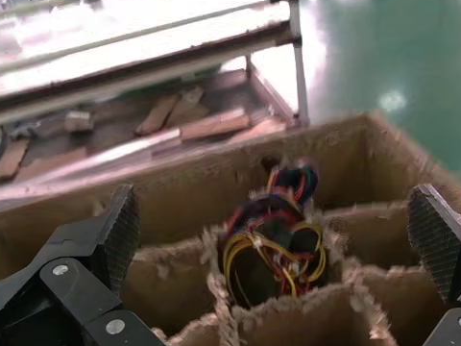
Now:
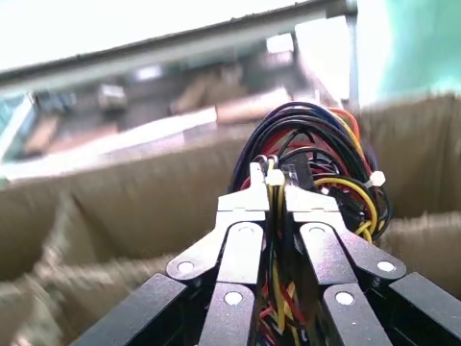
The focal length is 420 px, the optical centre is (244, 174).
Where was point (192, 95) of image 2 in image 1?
[156, 117]
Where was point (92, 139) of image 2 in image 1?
[62, 162]
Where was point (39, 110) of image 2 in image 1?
[4, 135]
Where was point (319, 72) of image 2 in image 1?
[271, 88]
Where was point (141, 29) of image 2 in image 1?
[110, 59]
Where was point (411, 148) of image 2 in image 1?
[340, 154]
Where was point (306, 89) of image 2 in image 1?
[261, 107]
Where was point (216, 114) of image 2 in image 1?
[180, 134]
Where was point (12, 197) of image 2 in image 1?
[52, 207]
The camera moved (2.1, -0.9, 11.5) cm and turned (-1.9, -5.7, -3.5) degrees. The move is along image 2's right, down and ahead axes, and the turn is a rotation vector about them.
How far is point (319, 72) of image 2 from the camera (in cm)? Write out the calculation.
Match in image 1: (271, 88)
Lens distortion: small
Without the rotation = (271, 88) rotated by (1.9, 5.7, 3.5) degrees = (319, 75)
Disparity in y = 75 - 72 = 3 px, too small to triangulate
Depth ≈ 143.7 cm
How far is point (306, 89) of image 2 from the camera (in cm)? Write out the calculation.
Match in image 1: (261, 107)
Lens distortion: small
Without the rotation = (261, 107) rotated by (1.9, 5.7, 3.5) degrees = (308, 94)
Disparity in y = 94 - 89 = 5 px, too small to triangulate
Depth ≈ 138.8 cm
